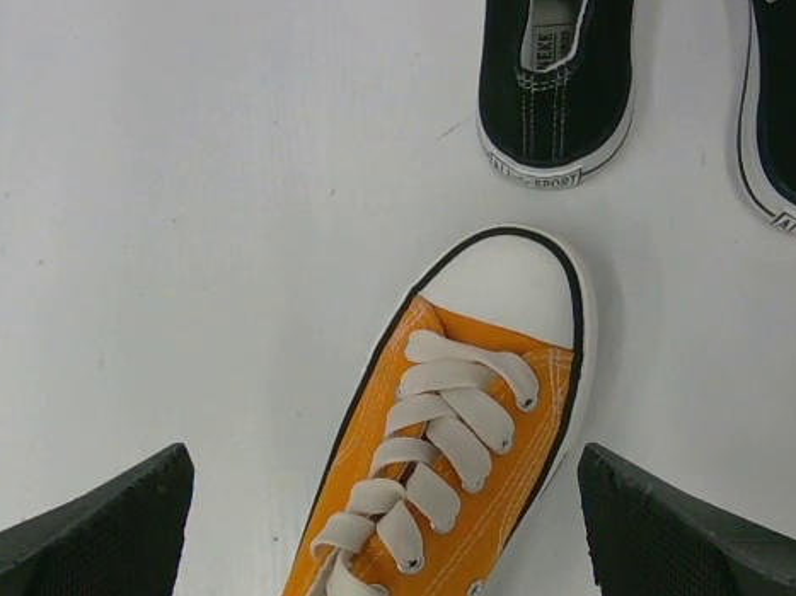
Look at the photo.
Is the black shoes @ x=556, y=60 right of the gripper or left of it?
[a] left
[b] right
b
Report the distance the black shoes @ x=556, y=60 lies ahead of the fingertips along the gripper's heading.
[a] 13 in
[b] 19 in
[c] 9 in
[d] 6 in
d
